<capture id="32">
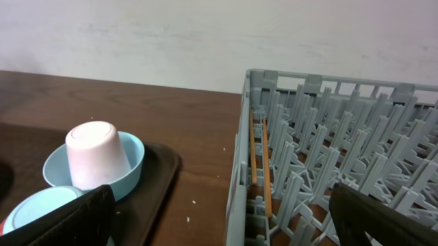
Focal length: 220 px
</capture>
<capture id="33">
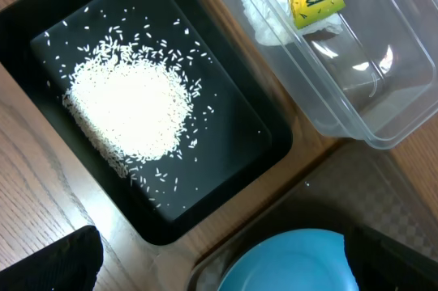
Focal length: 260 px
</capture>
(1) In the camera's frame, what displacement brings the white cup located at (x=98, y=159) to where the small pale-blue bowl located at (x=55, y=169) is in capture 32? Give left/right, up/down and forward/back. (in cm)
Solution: Left 6.6cm, down 1.7cm and forward 2.3cm
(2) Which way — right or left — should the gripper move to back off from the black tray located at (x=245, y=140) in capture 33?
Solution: Left
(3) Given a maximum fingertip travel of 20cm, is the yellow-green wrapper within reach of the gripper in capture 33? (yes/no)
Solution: No
